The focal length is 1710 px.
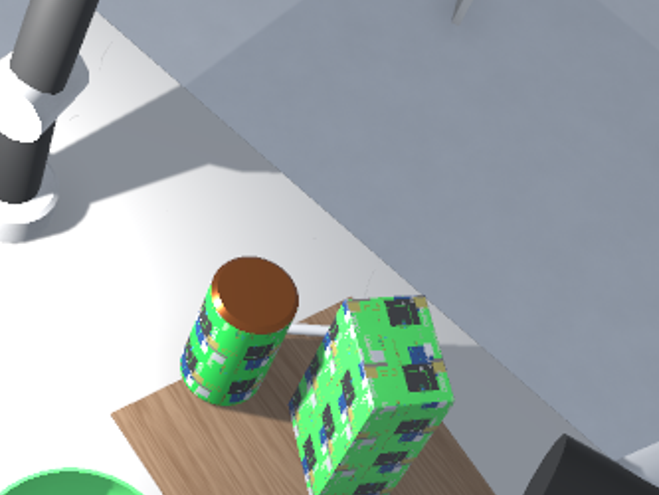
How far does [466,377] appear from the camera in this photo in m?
1.408

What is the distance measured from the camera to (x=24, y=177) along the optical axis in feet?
4.299

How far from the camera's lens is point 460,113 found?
8.732 feet

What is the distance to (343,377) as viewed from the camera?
4.022 ft

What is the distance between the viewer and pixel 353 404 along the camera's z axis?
1.209 meters

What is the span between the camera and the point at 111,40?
1497mm

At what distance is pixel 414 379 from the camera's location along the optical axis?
119.5 cm

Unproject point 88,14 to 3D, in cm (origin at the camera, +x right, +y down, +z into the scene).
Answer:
(-16.2, -15.6, 115.6)

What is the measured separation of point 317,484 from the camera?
1289 millimetres

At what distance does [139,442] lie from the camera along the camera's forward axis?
1296 millimetres
